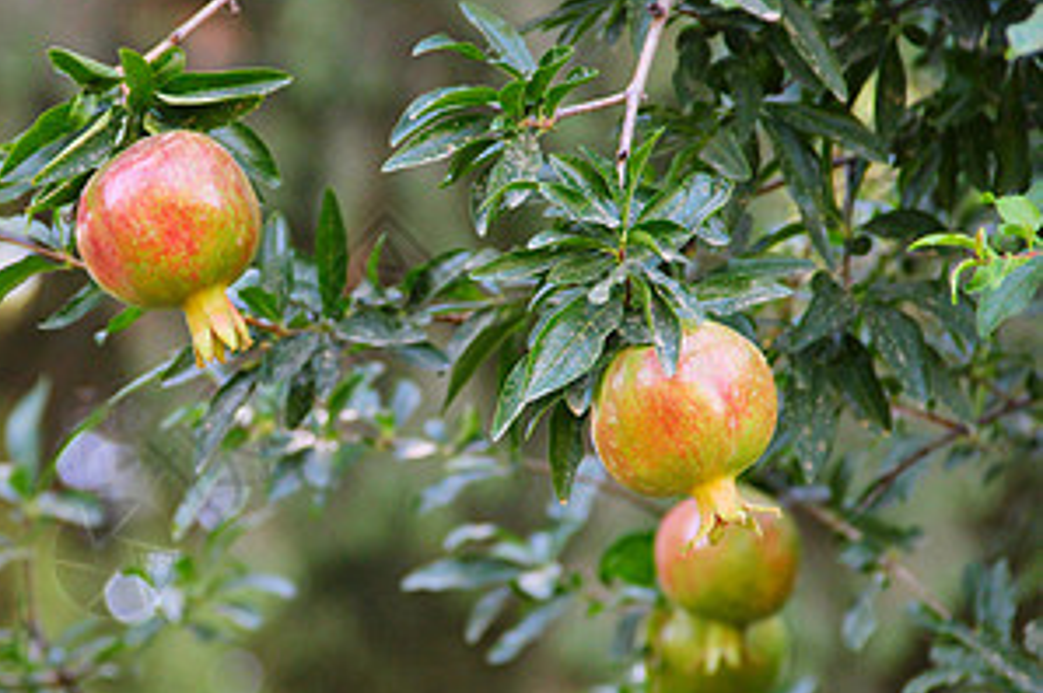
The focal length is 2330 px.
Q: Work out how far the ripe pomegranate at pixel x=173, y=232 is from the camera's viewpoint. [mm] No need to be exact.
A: Approximately 935 mm
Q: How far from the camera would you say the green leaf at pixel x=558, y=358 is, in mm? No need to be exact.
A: Approximately 887 mm
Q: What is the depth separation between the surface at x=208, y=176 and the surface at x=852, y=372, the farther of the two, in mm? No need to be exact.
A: Approximately 150 mm
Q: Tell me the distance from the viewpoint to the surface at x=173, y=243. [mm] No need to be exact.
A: Approximately 938 mm
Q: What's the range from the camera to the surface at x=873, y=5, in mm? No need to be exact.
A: Approximately 1137 mm
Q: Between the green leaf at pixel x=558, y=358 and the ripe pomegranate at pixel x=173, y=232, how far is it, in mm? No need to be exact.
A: Approximately 164 mm
